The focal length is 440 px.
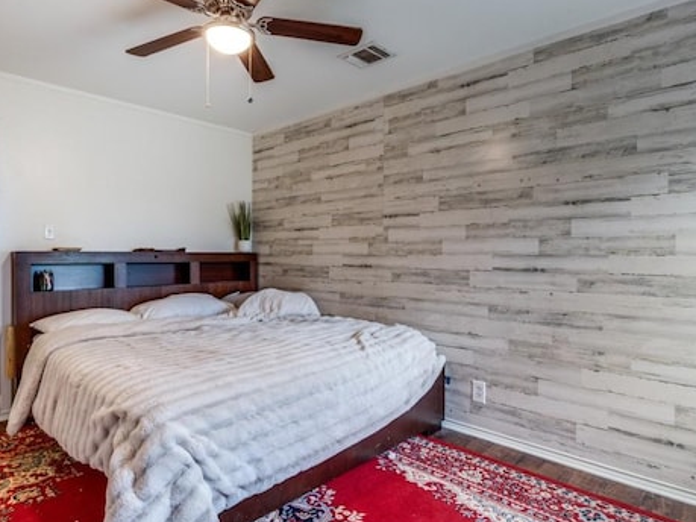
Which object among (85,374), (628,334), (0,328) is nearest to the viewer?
(85,374)

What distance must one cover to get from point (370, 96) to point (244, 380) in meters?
2.57

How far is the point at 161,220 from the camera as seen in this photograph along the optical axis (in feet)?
13.0

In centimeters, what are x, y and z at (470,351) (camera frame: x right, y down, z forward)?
(81, 60, 302)

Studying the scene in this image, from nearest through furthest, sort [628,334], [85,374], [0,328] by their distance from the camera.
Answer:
[85,374] → [628,334] → [0,328]

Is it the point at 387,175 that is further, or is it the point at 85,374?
the point at 387,175

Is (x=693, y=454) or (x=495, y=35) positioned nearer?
(x=693, y=454)

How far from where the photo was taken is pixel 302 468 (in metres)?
1.98

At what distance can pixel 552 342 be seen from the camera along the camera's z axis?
267 centimetres

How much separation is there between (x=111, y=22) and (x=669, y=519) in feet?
12.3

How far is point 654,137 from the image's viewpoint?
2.36 metres

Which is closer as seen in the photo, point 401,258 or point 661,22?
point 661,22

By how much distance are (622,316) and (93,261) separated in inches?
142

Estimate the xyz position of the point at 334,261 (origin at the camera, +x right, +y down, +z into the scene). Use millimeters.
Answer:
(-129, 6, 3872)

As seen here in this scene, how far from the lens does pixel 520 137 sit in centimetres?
281

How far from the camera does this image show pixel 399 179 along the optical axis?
341 cm

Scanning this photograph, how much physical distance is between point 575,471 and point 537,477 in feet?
0.83

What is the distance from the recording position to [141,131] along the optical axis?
12.5 feet

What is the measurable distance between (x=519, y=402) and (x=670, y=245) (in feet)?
3.99

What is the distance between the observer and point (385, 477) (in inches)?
93.9

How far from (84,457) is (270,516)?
86cm

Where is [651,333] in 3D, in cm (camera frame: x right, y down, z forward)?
(154, 37, 236)

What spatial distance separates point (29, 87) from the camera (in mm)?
3174
